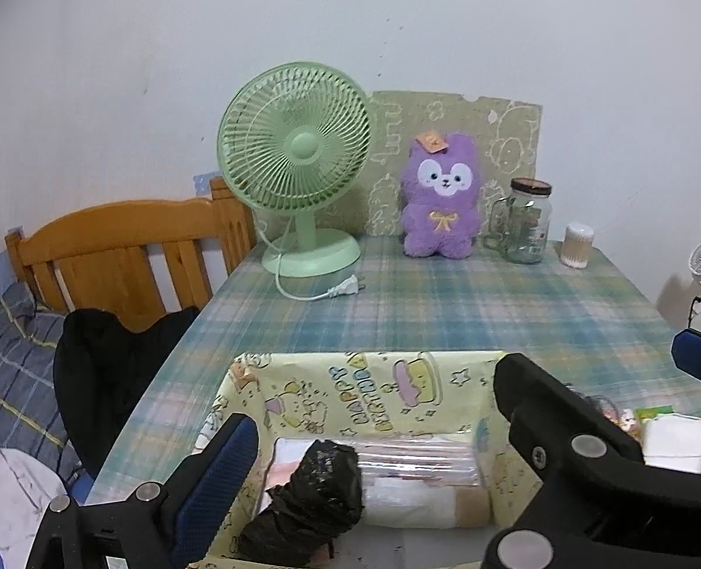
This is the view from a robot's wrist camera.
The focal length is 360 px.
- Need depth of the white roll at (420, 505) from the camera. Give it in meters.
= 0.202
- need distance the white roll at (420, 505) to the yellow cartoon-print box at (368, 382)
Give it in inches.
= 3.7
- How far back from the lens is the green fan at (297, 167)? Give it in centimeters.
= 45.1
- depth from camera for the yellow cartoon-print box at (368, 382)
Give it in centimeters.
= 24.6
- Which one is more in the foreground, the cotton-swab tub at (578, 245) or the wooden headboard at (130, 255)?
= cotton-swab tub
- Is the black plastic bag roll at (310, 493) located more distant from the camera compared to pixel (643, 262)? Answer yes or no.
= No
